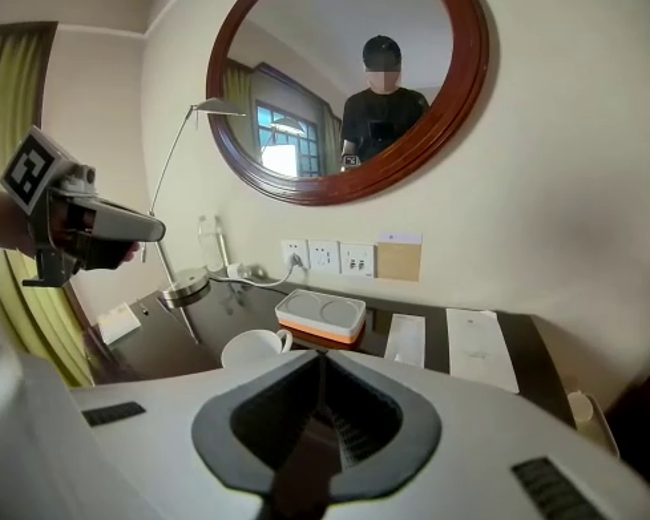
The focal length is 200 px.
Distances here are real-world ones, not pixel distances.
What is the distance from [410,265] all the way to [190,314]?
1.930 ft

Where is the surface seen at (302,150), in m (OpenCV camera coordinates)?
(-0.056, -0.269, 0.451)

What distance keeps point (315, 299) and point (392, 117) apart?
427mm

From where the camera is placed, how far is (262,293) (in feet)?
1.91

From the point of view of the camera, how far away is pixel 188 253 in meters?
0.92

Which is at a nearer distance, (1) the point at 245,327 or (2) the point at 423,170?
(2) the point at 423,170

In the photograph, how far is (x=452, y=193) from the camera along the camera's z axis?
349mm

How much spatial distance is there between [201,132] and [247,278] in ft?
1.89

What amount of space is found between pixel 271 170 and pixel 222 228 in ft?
1.12

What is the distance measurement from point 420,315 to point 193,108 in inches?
27.71

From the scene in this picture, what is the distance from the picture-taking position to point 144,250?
62.5cm

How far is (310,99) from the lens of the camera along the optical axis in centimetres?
39.5

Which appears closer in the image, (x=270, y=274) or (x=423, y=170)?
(x=423, y=170)

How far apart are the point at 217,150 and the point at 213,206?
0.21m

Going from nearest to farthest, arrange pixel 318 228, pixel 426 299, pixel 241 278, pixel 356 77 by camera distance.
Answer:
pixel 356 77 < pixel 426 299 < pixel 318 228 < pixel 241 278

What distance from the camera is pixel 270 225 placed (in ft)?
1.95

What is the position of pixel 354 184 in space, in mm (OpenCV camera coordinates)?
(64, -164, 412)

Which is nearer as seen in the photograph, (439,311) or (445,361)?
(445,361)

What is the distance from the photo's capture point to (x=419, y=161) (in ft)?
1.11

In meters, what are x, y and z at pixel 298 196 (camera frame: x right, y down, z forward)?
(-0.067, -0.160, 0.483)

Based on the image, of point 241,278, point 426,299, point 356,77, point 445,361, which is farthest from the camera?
point 241,278

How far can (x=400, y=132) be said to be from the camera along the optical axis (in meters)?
0.34

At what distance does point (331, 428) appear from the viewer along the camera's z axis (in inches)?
9.08
